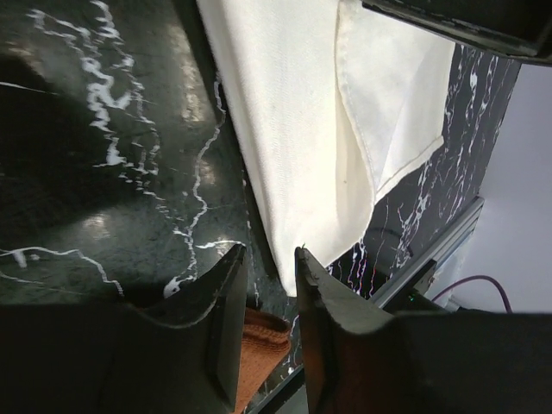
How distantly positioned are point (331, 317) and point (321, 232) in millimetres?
199

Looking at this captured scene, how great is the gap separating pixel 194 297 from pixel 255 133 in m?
0.104

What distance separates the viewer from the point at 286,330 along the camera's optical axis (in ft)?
0.814

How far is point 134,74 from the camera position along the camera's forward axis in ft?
0.434

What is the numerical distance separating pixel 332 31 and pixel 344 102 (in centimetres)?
4.4

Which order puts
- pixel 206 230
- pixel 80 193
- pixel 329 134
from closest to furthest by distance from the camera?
1. pixel 80 193
2. pixel 206 230
3. pixel 329 134

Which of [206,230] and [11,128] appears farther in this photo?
[206,230]

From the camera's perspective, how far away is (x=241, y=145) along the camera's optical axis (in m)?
0.177

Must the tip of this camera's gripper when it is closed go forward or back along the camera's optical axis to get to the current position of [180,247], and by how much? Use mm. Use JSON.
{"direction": "forward", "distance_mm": 33}

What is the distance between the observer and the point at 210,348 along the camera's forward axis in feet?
0.222

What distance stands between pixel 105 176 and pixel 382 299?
16.06 inches

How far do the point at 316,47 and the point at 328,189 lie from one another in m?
0.103

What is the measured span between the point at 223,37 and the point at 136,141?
0.059 meters

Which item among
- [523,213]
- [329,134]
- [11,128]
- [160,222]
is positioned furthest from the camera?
[523,213]

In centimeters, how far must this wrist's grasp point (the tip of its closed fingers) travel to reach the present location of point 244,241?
7.0

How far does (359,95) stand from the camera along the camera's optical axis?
0.765 feet

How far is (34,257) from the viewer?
133 millimetres

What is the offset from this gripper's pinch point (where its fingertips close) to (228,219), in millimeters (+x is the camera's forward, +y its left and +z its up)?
(49, 27, 14)

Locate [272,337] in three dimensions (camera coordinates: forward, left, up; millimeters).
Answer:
(234, 3, -89)

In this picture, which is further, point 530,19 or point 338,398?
point 530,19

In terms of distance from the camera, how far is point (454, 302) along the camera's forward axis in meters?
0.803

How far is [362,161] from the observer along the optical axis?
0.245 metres

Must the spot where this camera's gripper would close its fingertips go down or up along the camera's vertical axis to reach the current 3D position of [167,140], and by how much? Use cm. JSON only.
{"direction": "up", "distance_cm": 5.1}

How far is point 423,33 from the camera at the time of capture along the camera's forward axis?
25.8cm

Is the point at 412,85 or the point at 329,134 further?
the point at 412,85

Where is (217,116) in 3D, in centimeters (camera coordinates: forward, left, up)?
(16.6, 2.9, 4.6)

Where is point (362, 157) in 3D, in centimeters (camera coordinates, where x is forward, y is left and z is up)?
(24.3, -6.2, 3.8)
